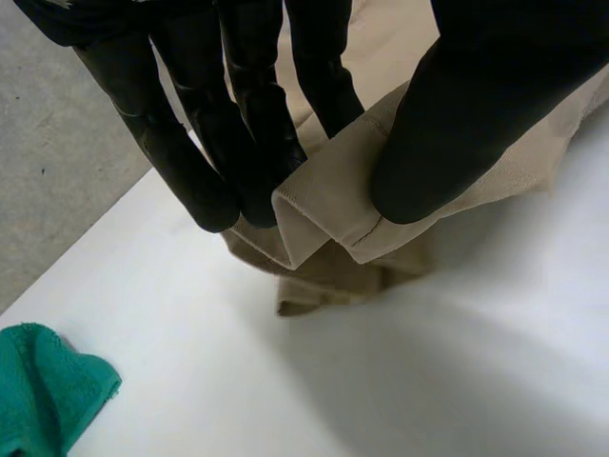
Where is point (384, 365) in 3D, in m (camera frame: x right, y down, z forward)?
(0.037, 0.063, 0.175)

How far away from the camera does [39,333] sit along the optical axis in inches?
12.89

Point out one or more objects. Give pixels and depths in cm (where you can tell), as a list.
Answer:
- green cloth (43, 390): 27.7 cm
- tan cloth (328, 204)

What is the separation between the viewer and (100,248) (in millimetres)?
482

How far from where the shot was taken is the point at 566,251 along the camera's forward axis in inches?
6.41

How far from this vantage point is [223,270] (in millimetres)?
295

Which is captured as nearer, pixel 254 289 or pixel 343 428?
pixel 343 428

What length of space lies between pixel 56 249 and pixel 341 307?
0.519m

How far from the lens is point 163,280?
0.335 metres

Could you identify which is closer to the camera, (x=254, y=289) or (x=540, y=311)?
(x=540, y=311)

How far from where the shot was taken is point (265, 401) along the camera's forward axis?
197 mm

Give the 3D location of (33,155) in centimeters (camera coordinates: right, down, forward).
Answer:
(-37.2, -10.4, 50.8)

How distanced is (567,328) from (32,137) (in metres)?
0.615

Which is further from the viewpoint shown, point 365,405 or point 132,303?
point 132,303

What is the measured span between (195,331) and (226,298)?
0.032 meters

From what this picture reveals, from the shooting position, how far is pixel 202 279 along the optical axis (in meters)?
0.302

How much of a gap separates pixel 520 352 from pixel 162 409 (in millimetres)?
205

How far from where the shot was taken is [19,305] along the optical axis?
512 millimetres
